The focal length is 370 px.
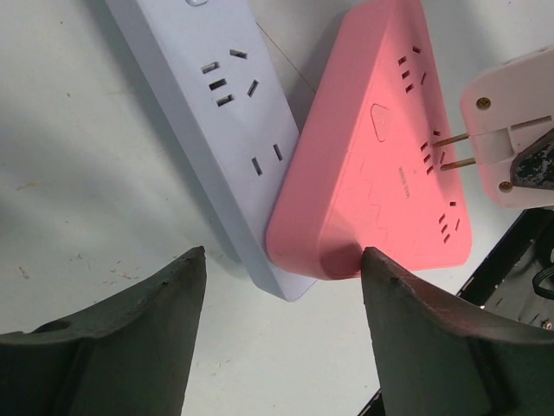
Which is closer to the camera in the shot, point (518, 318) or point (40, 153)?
point (40, 153)

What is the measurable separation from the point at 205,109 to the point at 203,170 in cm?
2.4

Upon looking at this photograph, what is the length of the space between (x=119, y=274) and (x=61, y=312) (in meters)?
0.03

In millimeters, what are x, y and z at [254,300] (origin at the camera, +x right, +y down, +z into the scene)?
(-12, 50, 204)

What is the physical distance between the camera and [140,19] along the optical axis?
12.3 centimetres

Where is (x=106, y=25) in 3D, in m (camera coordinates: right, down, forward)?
(-0.068, -0.073, 0.150)

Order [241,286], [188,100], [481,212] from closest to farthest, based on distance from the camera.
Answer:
[188,100], [241,286], [481,212]

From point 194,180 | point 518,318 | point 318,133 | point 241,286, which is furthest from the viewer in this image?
point 518,318

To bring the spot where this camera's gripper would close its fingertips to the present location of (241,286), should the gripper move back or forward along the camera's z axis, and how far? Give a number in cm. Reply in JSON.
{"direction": "forward", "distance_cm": 5.0}

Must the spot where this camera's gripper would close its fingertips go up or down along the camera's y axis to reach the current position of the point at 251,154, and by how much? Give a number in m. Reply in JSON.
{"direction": "up", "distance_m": 0.041}

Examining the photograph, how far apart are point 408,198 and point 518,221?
170 millimetres

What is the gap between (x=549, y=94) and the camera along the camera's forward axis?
0.468 feet

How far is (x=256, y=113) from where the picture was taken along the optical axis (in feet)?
0.49

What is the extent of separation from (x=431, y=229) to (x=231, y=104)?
4.62 inches

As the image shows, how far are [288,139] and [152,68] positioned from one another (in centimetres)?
6.1

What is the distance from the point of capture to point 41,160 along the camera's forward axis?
0.15 meters

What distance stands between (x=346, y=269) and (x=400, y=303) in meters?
0.05

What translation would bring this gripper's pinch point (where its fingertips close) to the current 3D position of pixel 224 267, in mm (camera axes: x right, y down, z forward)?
(-29, 11, 44)

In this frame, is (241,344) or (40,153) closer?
(40,153)

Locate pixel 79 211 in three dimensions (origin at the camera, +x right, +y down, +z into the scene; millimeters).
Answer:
(-85, 1, 161)

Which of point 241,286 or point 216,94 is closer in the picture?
point 216,94

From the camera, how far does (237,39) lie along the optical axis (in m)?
0.14

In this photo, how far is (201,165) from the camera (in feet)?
0.48

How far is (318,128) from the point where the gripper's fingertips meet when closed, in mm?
55

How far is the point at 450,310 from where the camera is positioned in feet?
0.27

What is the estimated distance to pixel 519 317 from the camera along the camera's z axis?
30.0cm

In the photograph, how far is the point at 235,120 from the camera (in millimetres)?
145
